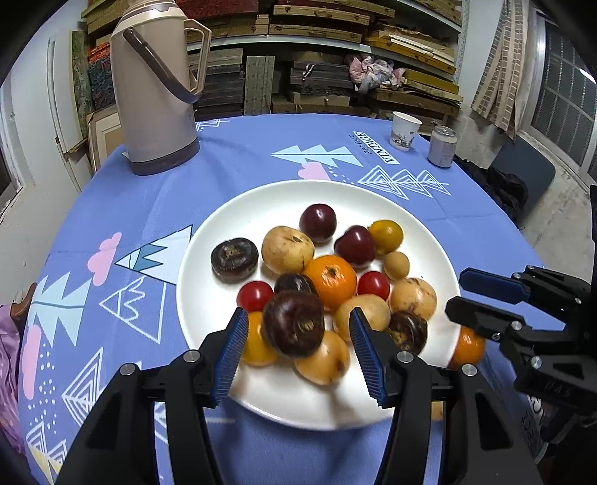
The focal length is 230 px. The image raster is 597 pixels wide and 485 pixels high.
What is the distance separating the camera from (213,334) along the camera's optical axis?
0.303 feet

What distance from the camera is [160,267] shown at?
217 millimetres

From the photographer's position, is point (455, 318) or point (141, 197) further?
point (141, 197)

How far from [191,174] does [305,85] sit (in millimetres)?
1137

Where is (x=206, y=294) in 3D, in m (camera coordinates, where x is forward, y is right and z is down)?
(0.185, -0.080, 0.035)

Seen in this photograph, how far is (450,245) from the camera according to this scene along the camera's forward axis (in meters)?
0.27

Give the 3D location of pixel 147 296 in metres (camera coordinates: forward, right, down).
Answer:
(0.193, -0.153, 0.043)

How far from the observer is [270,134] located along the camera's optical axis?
0.45 metres

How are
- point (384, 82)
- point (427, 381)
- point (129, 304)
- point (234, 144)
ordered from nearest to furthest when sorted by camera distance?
1. point (427, 381)
2. point (129, 304)
3. point (234, 144)
4. point (384, 82)

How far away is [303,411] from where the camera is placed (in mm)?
125

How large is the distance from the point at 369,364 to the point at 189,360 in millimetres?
70

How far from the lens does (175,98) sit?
278 millimetres

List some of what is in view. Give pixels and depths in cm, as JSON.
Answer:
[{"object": "white plate", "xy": [209, 299], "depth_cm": 18.4}, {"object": "paper cup", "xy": [405, 131], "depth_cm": 43.4}, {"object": "dark purple fruit", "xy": [293, 323], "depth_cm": 12.6}, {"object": "tall beige thermos", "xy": [153, 97], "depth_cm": 25.2}, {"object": "can", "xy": [442, 147], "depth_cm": 40.1}]

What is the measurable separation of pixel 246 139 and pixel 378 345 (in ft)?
1.54

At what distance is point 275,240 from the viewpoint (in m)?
0.19

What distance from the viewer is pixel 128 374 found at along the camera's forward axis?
58mm

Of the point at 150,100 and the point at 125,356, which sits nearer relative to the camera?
the point at 125,356

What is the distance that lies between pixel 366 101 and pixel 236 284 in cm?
147.2
